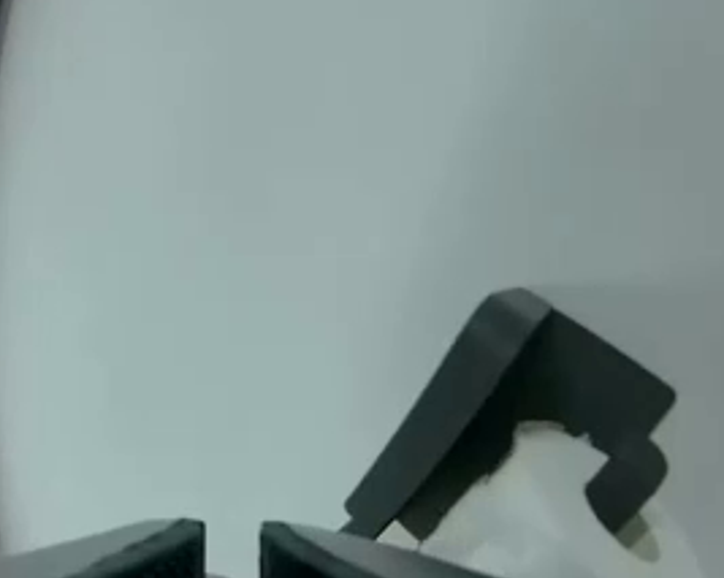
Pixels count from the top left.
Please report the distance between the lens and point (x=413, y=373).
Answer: Roughly 11.1 inches from the viewpoint.
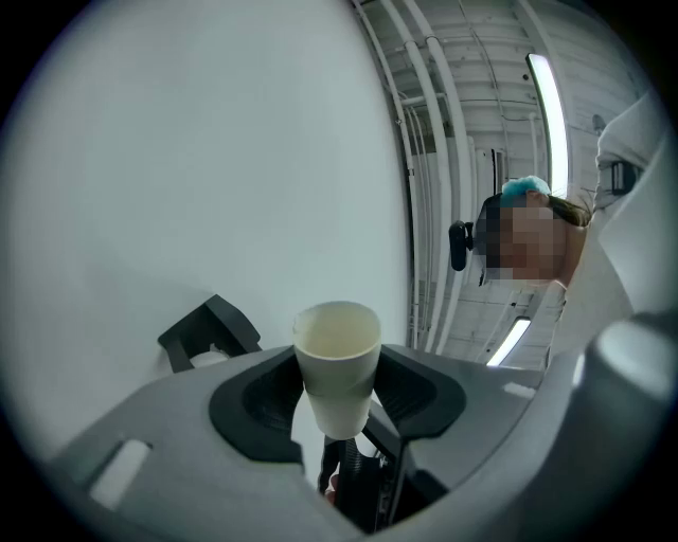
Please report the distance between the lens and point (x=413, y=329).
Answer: Roughly 84.7 inches from the viewpoint.
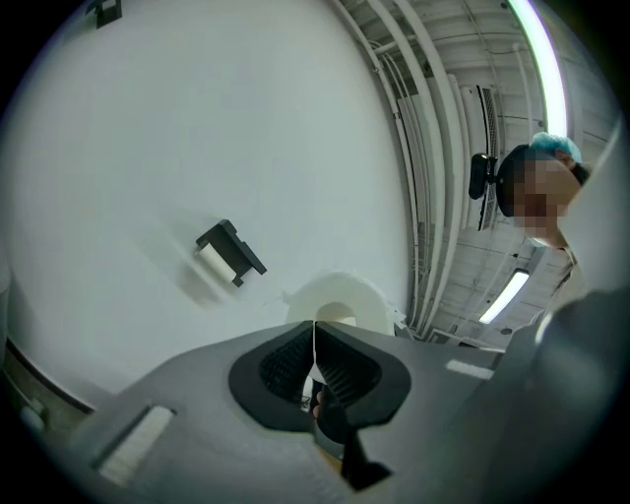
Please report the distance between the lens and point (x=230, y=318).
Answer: Roughly 18.6 inches from the viewpoint.
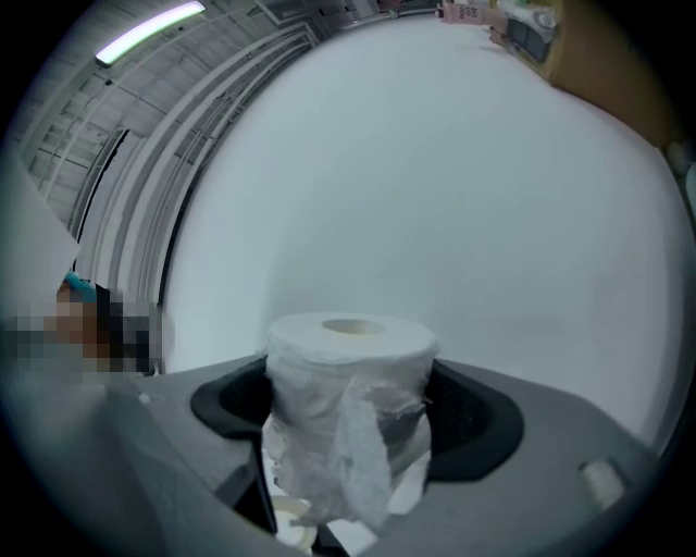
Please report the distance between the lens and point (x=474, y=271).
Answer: Roughly 6.6 inches from the viewpoint.
